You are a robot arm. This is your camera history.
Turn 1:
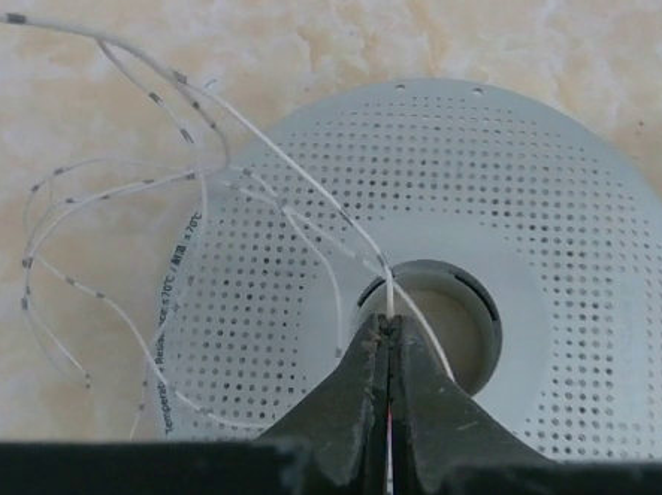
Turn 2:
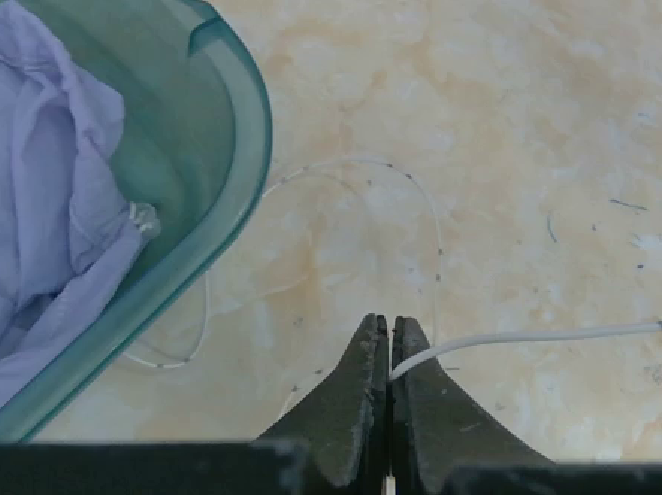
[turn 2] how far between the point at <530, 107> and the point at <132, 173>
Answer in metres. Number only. 0.234
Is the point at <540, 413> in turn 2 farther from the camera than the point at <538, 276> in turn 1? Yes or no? Yes.
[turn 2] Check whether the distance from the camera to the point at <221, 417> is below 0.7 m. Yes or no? Yes.
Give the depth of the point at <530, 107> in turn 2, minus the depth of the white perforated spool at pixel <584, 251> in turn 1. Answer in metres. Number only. 0.162
